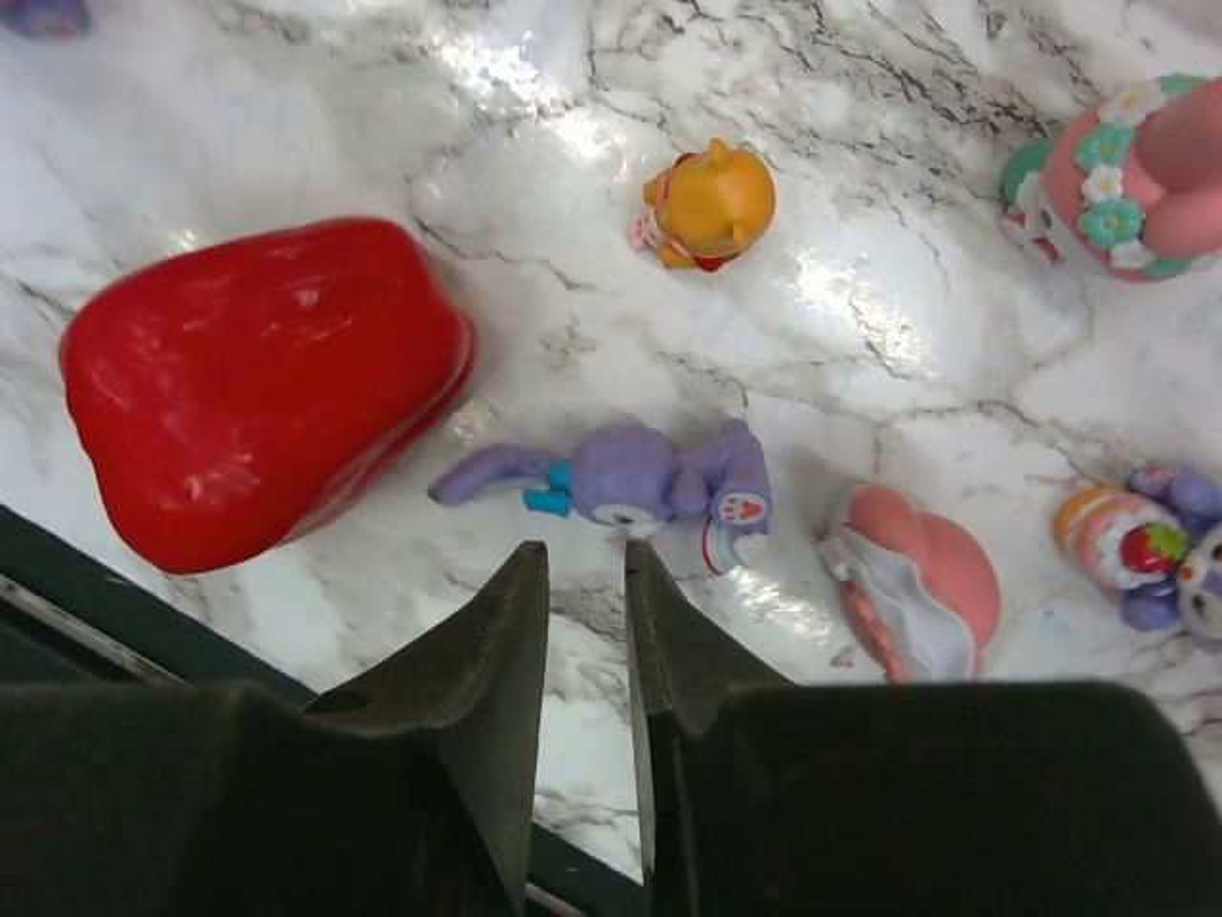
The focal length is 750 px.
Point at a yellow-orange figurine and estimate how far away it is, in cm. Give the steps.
Position in the image: (711, 205)
Edge pixels: (668, 168), (740, 253)
Span in the image = √((740 - 668)² + (253 - 168)²) = 111 px
Physical span ≈ 2.5 cm
Depth = focal length · physical span / span in the image = 750 · 2.5 / 111 = 16.9 cm
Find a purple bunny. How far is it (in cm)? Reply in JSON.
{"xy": [625, 476], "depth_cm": 19.3}
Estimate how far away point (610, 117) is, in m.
0.202
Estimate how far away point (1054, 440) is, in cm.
21.8
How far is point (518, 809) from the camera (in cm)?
11.5
